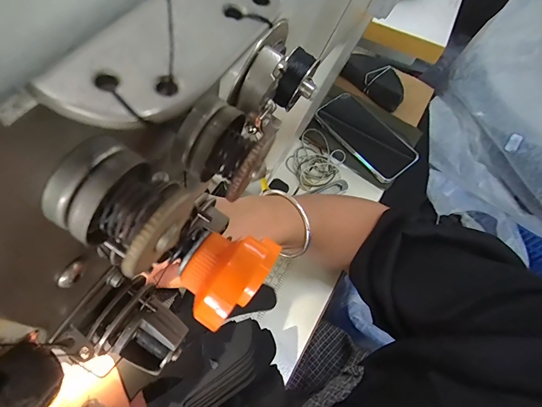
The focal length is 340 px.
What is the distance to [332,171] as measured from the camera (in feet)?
1.767

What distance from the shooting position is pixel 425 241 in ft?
1.099

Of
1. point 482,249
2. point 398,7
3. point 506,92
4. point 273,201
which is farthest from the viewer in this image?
point 398,7

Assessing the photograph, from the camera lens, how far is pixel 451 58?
1.011 meters

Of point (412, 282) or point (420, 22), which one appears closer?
point (412, 282)

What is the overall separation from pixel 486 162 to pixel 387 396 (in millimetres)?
644

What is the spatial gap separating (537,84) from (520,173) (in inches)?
6.70

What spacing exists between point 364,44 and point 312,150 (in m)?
0.406

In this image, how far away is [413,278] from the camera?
0.331 m

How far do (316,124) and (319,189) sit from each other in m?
0.112

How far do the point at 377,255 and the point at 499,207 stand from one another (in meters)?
0.532

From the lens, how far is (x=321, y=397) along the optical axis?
0.322 metres

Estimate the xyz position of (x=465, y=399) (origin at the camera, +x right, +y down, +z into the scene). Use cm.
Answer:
(12.5, 12.7, 23.0)

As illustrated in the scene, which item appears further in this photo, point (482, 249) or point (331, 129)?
point (331, 129)

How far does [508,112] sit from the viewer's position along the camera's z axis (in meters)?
0.721

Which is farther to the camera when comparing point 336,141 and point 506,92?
point 506,92

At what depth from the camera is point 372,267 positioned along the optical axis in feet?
1.253

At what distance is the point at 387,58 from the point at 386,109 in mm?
290

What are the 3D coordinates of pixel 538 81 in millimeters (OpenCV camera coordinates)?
(503, -230, 683)

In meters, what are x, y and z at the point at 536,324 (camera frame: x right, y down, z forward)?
(0.168, 0.077, 0.229)

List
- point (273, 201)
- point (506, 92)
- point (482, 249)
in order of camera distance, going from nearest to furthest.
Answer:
point (273, 201)
point (482, 249)
point (506, 92)

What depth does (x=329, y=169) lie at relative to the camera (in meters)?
0.540

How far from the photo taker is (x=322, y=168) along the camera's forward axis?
0.541 metres
